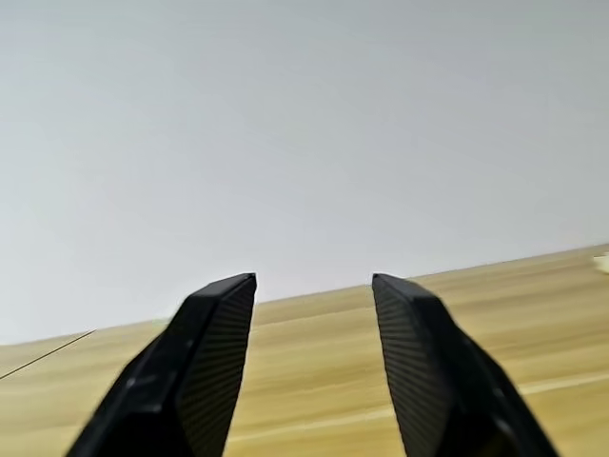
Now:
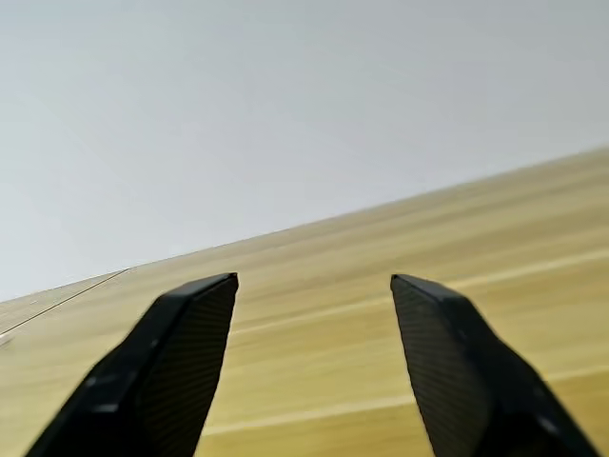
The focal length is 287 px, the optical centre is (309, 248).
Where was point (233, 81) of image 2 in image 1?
[224, 180]
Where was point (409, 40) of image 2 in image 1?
[376, 165]
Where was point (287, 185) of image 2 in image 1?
[264, 271]
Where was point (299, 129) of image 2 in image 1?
[279, 225]
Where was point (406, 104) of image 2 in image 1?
[373, 213]
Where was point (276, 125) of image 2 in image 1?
[259, 219]
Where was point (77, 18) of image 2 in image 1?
[86, 111]
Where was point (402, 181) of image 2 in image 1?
[368, 276]
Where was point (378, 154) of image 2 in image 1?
[348, 252]
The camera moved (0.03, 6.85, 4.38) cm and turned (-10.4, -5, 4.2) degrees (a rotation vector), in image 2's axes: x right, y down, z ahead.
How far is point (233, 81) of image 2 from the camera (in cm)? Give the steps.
Same point in image 1: (224, 180)
Lens distortion: small
Corrected for the turn = (224, 180) rotated by (10.4, 5, -4.2) degrees = (240, 130)
Parallax in y = 130 − 81 = 49 px
Pixels from centre = 130 − 248 = -118 px
Depth = (focal length × move down − pixels from centre × move ahead) ÷ parallax = (287 × 6.85 − (-118) × 4.38) ÷ 49 = (1965.95 − (-516.84)) ÷ 49 = 2482.79 ÷ 49 = 50.7 cm
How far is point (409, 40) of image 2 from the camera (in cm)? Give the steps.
Same point in image 1: (376, 165)
Lens distortion: small
Corrected for the turn = (376, 165) rotated by (10.4, 5, -4.2) degrees = (400, 95)
Parallax in y = 95 − 40 = 55 px
Pixels from centre = 95 − 248 = -153 px
Depth = (focal length × move down − pixels from centre × move ahead) ÷ parallax = (287 × 6.85 − (-153) × 4.38) ÷ 55 = (1965.95 − (-670.14)) ÷ 55 = 2636.09 ÷ 55 = 47.9 cm
